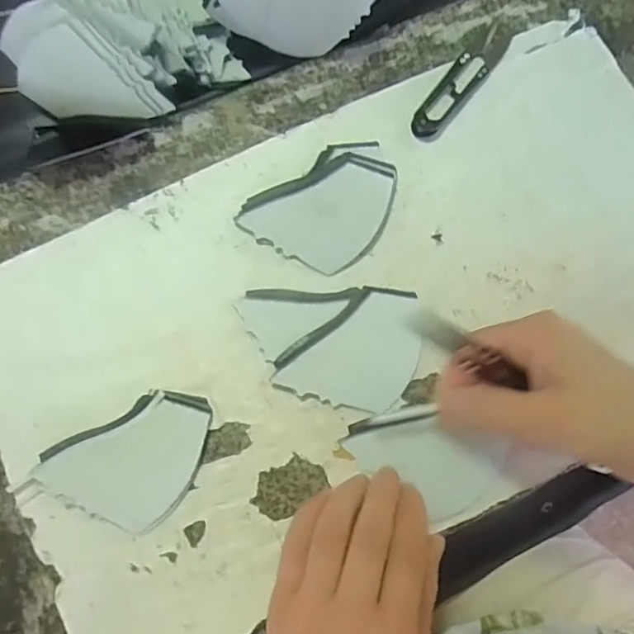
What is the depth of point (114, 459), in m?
0.308
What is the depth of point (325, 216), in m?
0.339
